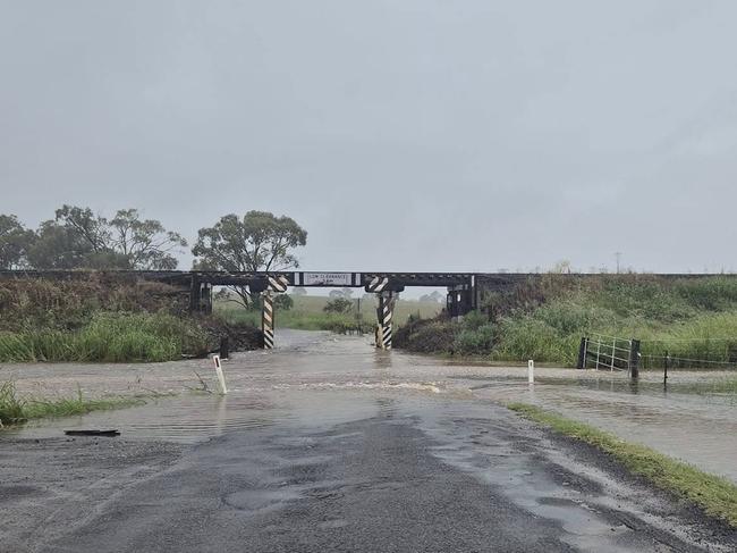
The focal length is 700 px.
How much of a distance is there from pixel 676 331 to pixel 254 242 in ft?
145

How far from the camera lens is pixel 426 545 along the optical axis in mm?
5012

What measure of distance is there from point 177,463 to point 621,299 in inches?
1217

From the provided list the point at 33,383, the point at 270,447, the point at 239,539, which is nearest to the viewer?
the point at 239,539

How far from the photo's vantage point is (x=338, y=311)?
75250 millimetres

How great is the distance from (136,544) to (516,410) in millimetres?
8656

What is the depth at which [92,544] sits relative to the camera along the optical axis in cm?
507

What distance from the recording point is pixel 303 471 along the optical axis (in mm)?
7359

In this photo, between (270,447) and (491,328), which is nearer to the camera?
(270,447)

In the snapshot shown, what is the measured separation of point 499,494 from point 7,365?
22.4 meters

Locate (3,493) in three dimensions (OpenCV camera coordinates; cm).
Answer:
(-336, 200, 643)

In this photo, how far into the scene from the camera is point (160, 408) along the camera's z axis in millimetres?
12859

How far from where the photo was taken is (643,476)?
7180 millimetres

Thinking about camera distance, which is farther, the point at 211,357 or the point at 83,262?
the point at 83,262

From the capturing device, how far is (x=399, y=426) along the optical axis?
10.4 meters

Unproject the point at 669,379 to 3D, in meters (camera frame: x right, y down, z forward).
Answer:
(8.39, 2.88, 19.44)

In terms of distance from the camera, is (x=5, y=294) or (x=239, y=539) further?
(x=5, y=294)

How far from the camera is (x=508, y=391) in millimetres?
16344

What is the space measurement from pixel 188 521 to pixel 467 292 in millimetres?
32284

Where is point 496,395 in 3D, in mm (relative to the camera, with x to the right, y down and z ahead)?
(2816, 2628, 15391)

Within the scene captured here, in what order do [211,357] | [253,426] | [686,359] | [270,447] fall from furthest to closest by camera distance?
[211,357]
[686,359]
[253,426]
[270,447]

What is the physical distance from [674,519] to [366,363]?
20248 mm

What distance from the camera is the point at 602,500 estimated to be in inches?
247
